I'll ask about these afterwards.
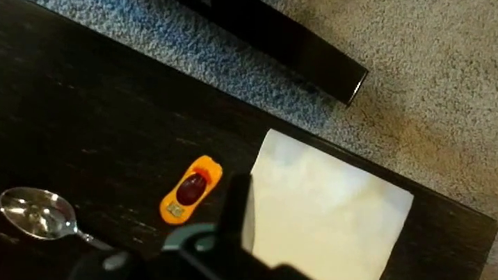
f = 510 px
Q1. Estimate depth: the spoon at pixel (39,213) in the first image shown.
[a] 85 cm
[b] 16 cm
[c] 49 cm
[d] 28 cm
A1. [c]

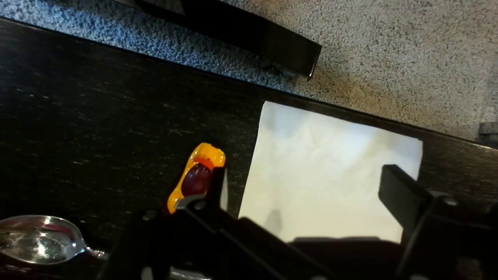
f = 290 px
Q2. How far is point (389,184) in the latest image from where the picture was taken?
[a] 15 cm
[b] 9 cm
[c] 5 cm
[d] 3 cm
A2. [a]

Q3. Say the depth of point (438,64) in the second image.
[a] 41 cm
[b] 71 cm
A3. [b]

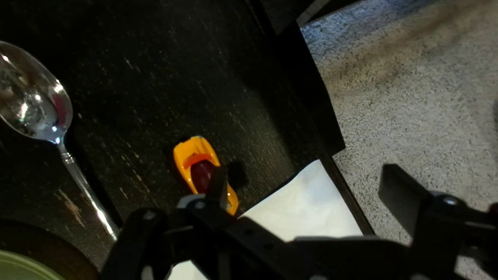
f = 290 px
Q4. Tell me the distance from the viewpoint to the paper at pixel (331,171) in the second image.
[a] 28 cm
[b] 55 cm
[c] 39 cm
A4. [a]

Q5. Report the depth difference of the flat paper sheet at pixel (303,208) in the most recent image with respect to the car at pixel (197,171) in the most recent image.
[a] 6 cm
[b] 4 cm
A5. [b]

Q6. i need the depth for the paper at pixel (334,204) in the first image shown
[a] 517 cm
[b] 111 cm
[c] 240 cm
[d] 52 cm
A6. [d]

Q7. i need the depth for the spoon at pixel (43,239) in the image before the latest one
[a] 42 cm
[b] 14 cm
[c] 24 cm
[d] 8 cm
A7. [c]

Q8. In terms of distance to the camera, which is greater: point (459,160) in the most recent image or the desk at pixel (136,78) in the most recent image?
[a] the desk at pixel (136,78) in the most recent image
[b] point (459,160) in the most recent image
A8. [b]

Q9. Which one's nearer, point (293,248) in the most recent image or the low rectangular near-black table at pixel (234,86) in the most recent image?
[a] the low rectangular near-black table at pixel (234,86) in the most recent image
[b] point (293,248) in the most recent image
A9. [b]

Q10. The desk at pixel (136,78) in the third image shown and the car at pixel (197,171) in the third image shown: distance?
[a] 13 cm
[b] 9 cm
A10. [b]

